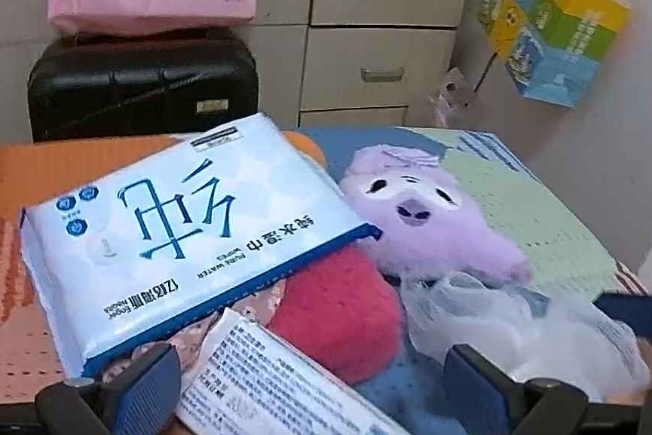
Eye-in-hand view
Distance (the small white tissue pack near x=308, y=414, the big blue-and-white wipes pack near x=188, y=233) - 81 mm
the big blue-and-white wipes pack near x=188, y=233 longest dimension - 120 mm
